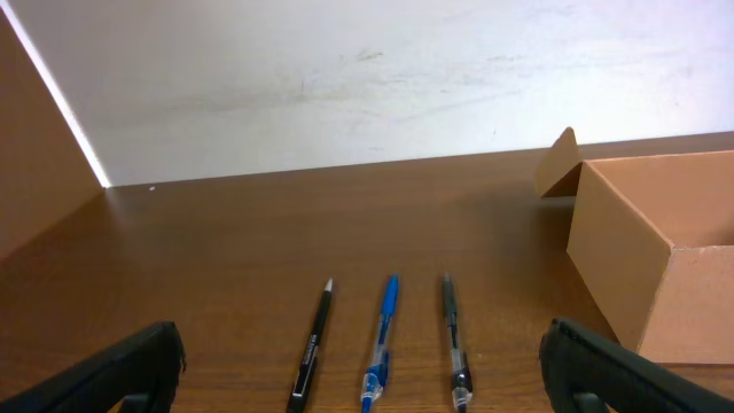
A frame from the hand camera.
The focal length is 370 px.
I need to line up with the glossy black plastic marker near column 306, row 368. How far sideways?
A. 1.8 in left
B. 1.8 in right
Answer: A
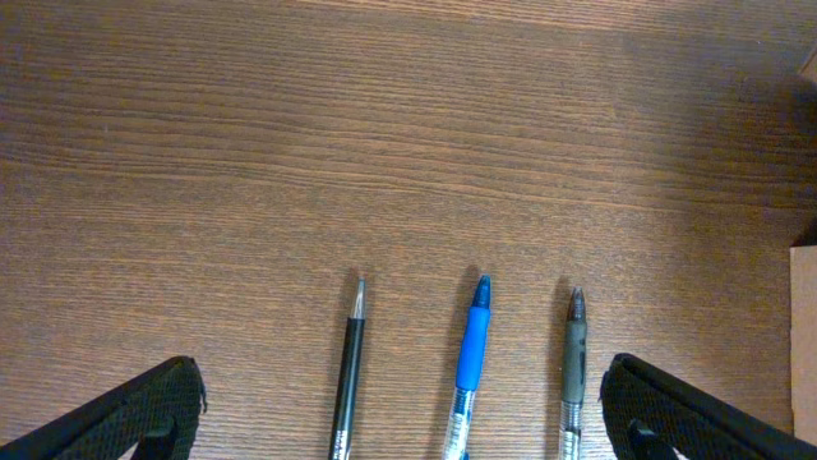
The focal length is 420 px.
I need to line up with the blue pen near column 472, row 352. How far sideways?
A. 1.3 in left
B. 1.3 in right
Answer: B
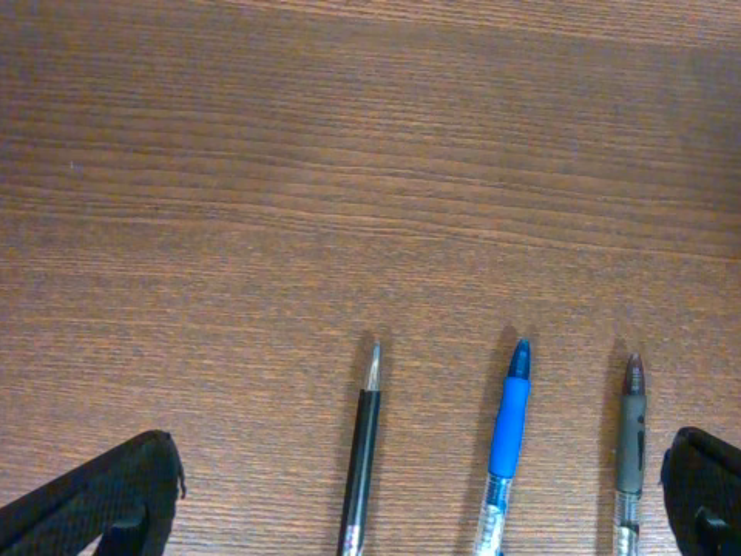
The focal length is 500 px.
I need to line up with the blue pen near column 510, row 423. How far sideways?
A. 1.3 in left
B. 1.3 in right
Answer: B
